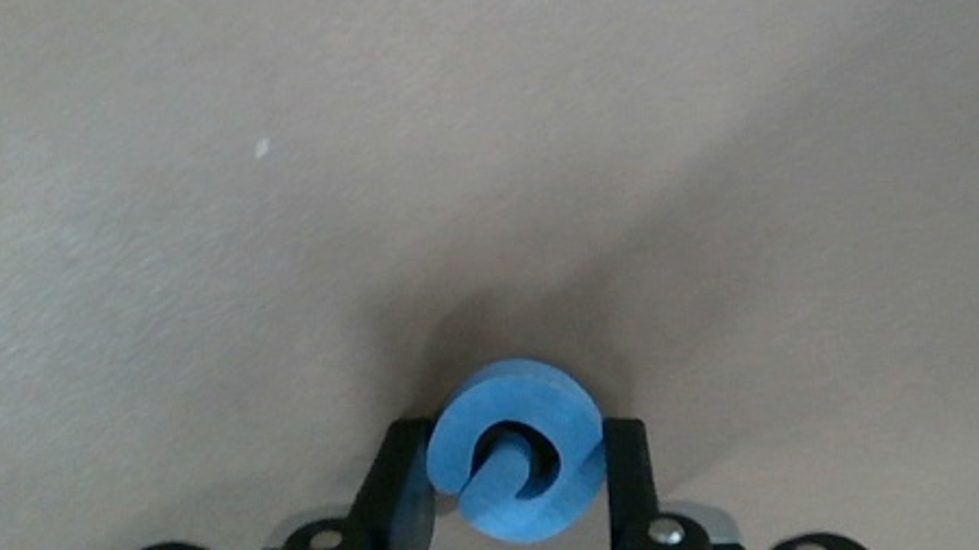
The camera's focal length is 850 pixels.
**Question:** check: width of the round blue letter < 0.55 inches?
**Answer:** No

**Question:** How far is the round blue letter from where the picture was taken in inches?
**Answer:** I'd say 6 inches.

